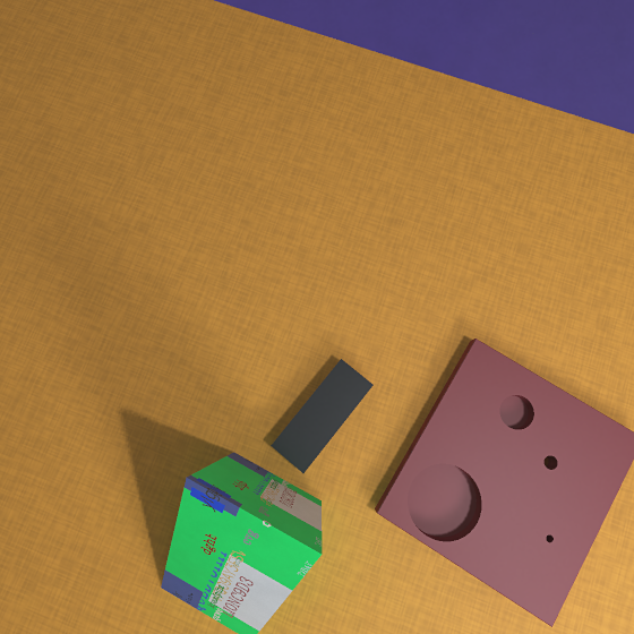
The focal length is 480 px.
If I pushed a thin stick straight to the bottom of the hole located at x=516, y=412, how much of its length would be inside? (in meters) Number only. 0.010
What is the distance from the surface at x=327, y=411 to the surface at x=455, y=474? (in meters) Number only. 0.098
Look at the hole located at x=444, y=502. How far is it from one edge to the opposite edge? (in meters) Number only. 0.048
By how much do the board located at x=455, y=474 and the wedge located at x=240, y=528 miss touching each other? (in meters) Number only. 0.036
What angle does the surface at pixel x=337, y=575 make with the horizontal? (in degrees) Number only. 0
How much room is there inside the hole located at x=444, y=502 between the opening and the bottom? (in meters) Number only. 0.011
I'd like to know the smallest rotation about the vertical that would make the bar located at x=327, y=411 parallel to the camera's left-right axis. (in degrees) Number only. 51
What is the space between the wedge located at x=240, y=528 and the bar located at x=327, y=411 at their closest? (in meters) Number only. 0.011
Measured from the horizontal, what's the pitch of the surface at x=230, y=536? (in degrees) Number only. 51
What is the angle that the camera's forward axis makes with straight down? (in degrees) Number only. 11
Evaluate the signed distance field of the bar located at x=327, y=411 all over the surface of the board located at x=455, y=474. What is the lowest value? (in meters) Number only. 0.044
